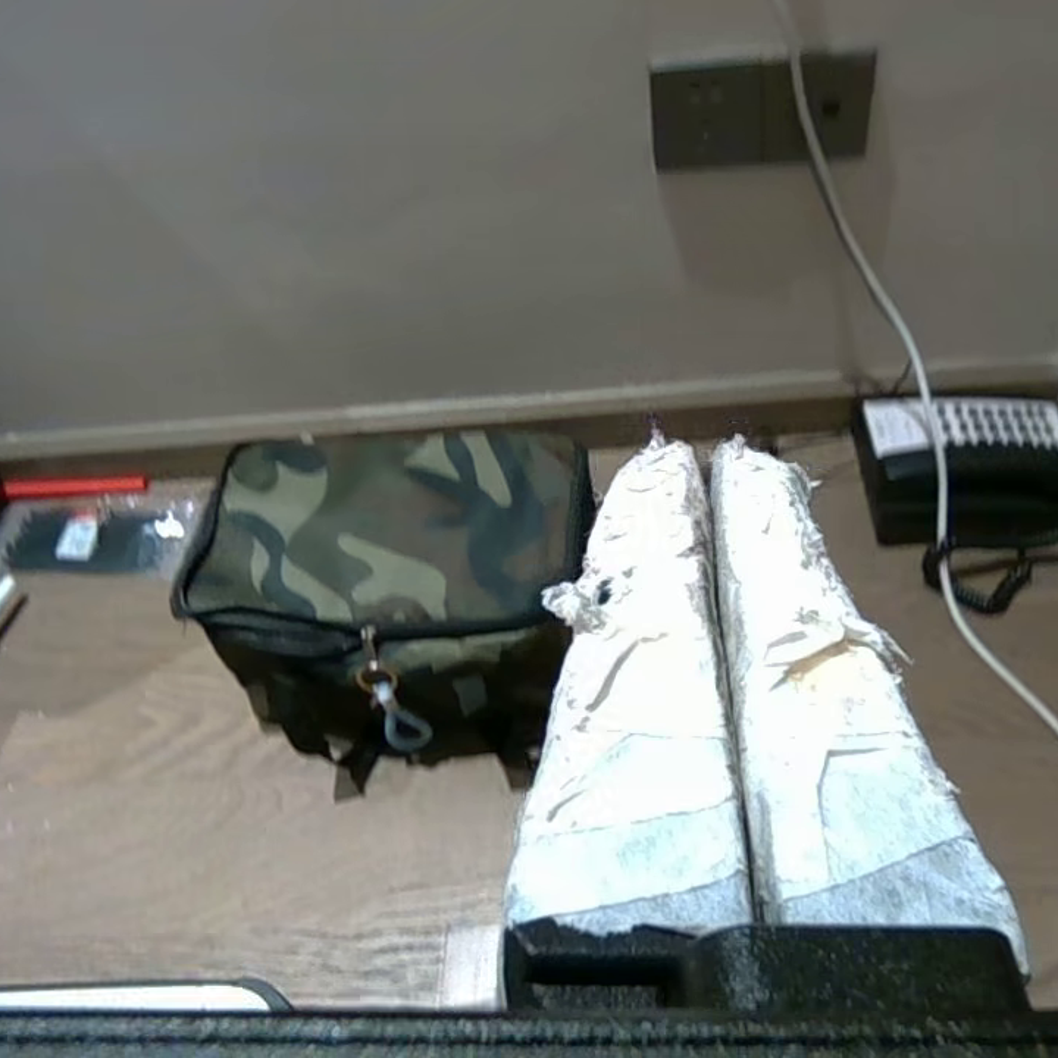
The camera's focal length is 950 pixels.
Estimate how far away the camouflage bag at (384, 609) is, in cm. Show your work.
True size ≈ 26.2 cm
Edge pixels: (376, 439), (391, 753)
Size in pixels = √((391 - 376)² + (753 - 439)²) = 314 px
Depth = focal length × true size / size in pixels = 950 × 26.2 / 314 = 79.3 cm
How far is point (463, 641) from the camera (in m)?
0.71
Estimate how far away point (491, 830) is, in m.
0.77
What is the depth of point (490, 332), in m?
0.92
